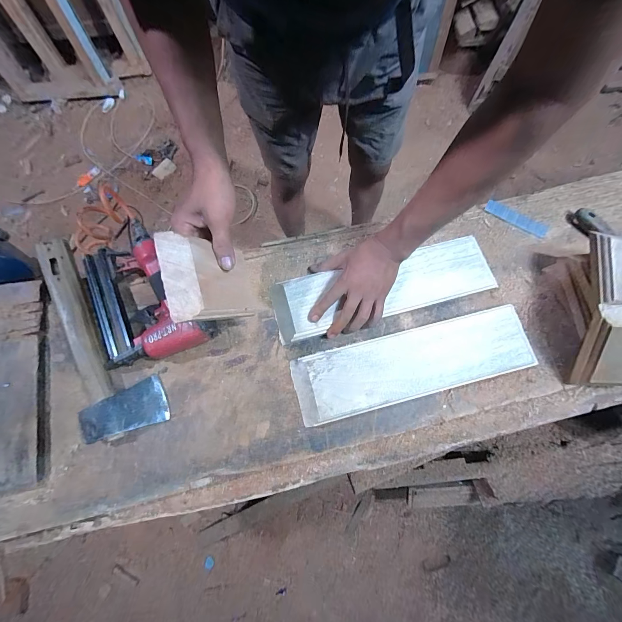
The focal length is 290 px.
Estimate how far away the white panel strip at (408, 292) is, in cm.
50.3
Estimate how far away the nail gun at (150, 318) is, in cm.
47.1
